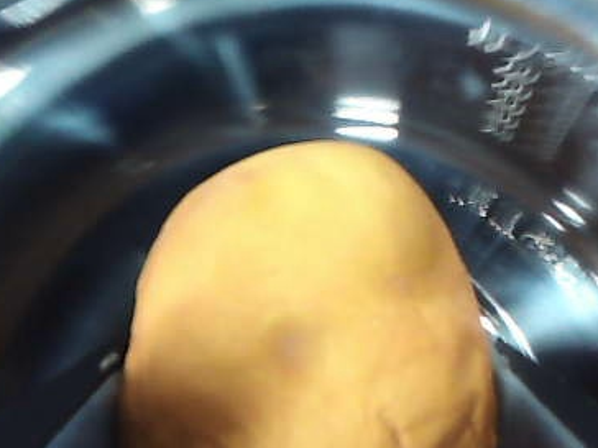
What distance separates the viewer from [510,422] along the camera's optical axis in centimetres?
11.4

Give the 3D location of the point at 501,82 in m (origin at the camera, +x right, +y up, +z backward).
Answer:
(0.046, 0.032, -0.165)

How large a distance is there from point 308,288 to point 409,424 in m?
0.021

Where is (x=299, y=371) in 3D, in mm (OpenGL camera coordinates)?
(0, -19, -94)

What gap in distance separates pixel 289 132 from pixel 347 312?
10.9 cm

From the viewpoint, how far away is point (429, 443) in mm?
94

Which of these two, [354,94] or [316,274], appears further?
[354,94]

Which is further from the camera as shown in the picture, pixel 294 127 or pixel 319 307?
pixel 294 127

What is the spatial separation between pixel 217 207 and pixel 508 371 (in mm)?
51

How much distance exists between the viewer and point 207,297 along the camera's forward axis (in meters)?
0.100

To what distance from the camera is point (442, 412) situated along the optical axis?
3.81 inches

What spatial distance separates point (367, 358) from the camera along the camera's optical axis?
0.312 feet

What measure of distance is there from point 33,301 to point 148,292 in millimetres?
113

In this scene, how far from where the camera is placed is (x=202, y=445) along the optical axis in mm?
95

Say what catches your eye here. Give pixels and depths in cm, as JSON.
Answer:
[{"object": "potato", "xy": [309, 361], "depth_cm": 9.4}]

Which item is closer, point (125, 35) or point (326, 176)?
point (326, 176)

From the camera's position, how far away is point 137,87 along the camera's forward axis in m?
0.187

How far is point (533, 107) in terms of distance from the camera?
0.546 feet
